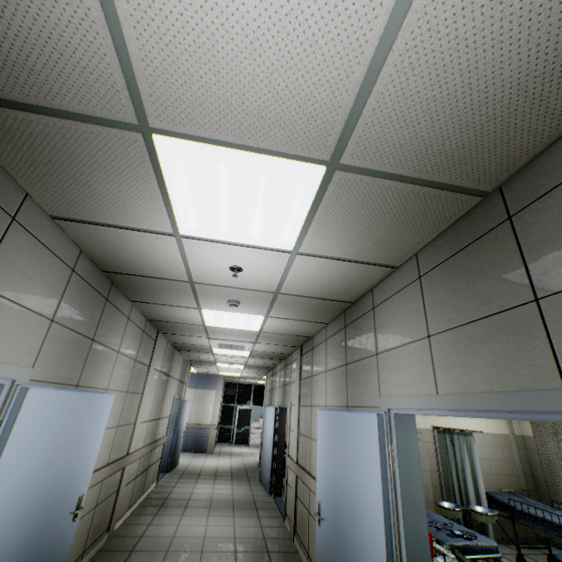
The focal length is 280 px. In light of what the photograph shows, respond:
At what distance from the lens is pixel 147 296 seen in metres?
3.81

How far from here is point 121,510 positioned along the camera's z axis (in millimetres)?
4938

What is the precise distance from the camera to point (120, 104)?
1.33 m

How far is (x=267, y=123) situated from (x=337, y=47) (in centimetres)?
43

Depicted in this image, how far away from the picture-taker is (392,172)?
62.6 inches

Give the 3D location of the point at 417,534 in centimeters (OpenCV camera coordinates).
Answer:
(102, 189, 209)

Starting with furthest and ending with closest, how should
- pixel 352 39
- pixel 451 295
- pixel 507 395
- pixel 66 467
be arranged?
pixel 66 467, pixel 451 295, pixel 507 395, pixel 352 39

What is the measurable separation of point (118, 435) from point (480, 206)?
17.5 feet

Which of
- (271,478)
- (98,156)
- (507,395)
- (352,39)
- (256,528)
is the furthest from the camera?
(271,478)

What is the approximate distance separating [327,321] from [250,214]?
271 cm

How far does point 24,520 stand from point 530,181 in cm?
415

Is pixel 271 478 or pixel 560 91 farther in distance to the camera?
pixel 271 478

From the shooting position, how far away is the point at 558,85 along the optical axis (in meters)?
1.13

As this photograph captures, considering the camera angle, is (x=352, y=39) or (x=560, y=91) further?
(x=560, y=91)

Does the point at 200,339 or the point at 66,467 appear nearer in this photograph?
the point at 66,467

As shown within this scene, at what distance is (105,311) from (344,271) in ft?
9.32

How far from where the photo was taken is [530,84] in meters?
1.13

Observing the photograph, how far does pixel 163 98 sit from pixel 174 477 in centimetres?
983

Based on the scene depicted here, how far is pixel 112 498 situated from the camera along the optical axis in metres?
4.42

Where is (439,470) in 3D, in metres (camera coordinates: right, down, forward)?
(3.04, 3.62, 5.38)

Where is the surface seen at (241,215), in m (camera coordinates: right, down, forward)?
(-0.29, -0.48, 2.04)

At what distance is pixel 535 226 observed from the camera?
1.42 m

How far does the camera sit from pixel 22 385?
213cm
